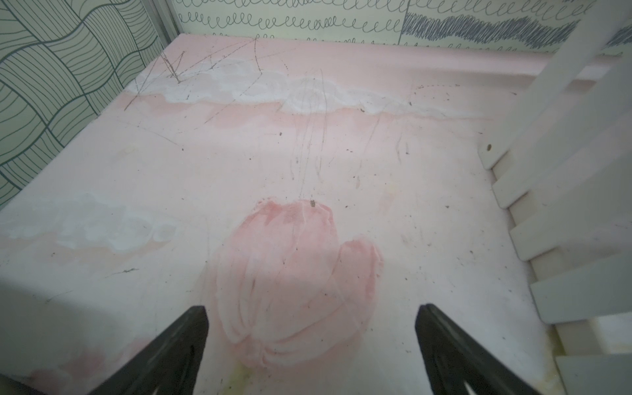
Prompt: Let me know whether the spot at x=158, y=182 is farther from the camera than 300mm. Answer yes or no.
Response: No

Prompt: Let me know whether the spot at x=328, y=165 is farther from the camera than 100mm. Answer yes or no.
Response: Yes

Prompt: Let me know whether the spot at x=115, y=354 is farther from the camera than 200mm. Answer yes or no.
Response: No

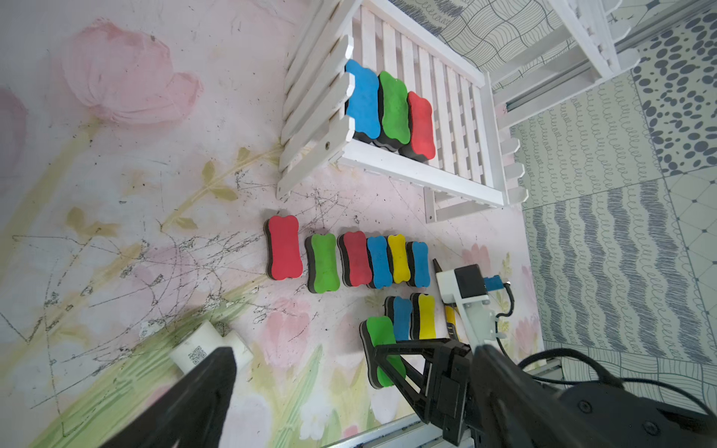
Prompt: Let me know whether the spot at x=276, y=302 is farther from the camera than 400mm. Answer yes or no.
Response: No

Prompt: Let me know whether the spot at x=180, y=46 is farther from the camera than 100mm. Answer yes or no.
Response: Yes

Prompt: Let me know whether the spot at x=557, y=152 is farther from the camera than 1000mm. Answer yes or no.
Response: No

